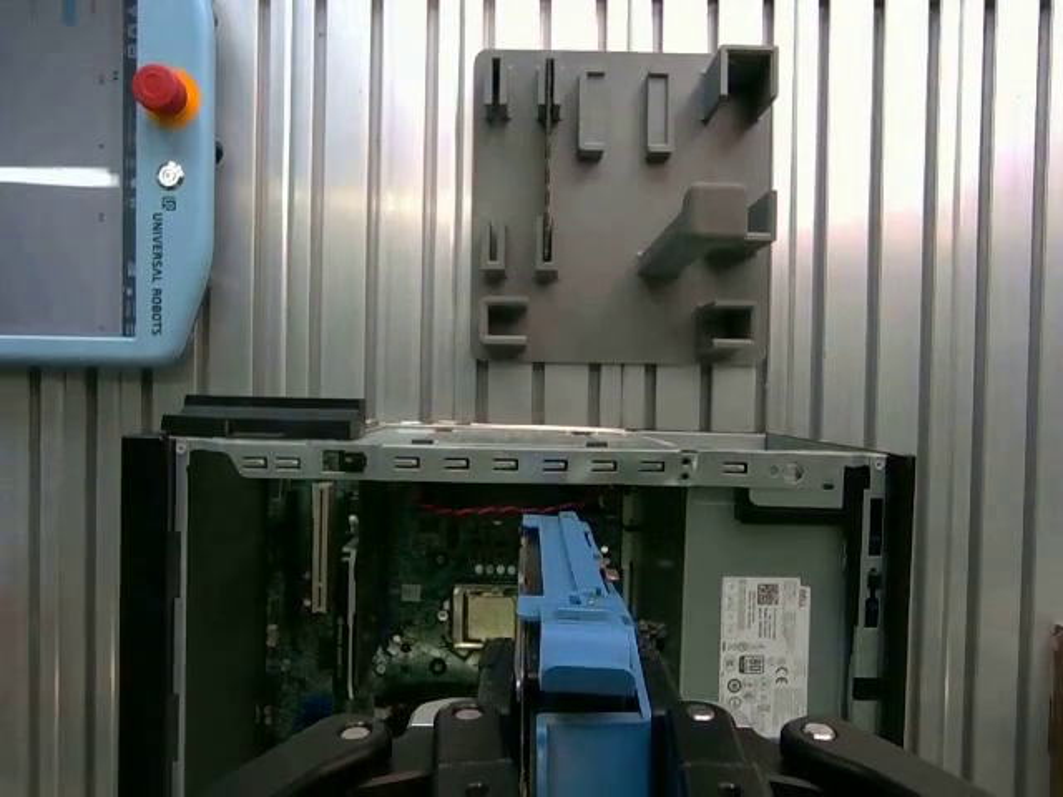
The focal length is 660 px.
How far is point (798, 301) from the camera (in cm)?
46.6
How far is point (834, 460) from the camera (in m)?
0.30
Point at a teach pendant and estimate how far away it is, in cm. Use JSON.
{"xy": [100, 185], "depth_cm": 42.6}
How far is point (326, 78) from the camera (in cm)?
45.8
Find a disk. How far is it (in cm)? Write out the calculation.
Position in the image: (577, 623)
Edge pixels: (515, 654), (640, 654)
Span in the image = 640 - 515 = 125 px
Physical span ≈ 2.7 cm
Depth = focal length * physical span / span in the image = 660 * 2.7 / 125 = 14.3 cm
